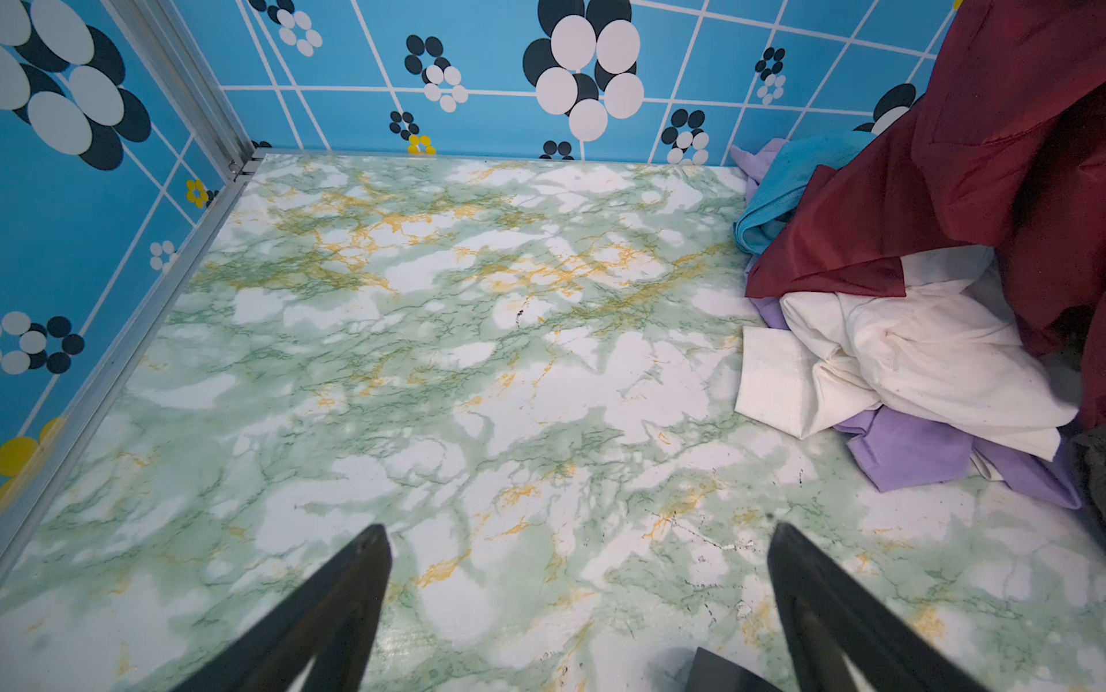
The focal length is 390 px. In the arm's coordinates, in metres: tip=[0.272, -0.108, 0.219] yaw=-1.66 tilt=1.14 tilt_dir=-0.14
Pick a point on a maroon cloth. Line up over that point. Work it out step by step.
Maroon cloth: at (985, 169)
Where the gripper would land: (536, 613)
Offset right in the picture: about 0.246 m
Offset up in the picture: about 0.185 m
Picture right, in the arm's axes = (cos(yaw), sin(yaw)) = (cos(-1.66), sin(-1.66)) = (-0.089, -0.996)
Picture up, in the arm's axes = (-sin(yaw), cos(yaw)) = (0.996, -0.089)
Move = offset right * picture right + offset up * picture up = 0.246 * (-0.089, -0.996) + 0.185 * (0.996, -0.089) = (0.162, -0.261) m
New position = tip + move = (0.272, -0.108) + (0.162, -0.261) = (0.434, -0.369) m
Distance to move = sqrt(0.162^2 + (-0.261)^2) = 0.307 m
Lined up to begin with (within 0.02 m)? 0.307 >= 0.02, so no
